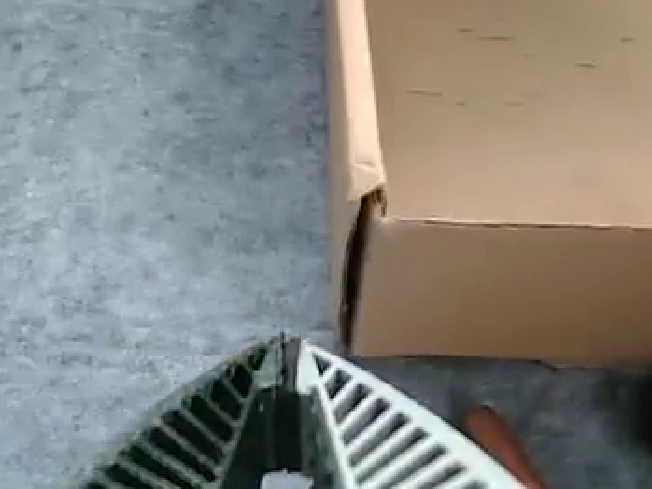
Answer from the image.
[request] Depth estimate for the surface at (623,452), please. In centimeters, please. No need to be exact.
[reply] ~19 centimeters
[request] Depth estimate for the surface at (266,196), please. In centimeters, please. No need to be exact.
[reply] ~23 centimeters
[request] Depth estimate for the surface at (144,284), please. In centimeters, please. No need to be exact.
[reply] ~21 centimeters
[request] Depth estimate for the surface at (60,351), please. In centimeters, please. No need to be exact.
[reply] ~20 centimeters
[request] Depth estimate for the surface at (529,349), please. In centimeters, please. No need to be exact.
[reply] ~19 centimeters
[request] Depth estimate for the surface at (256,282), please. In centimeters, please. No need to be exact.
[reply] ~21 centimeters
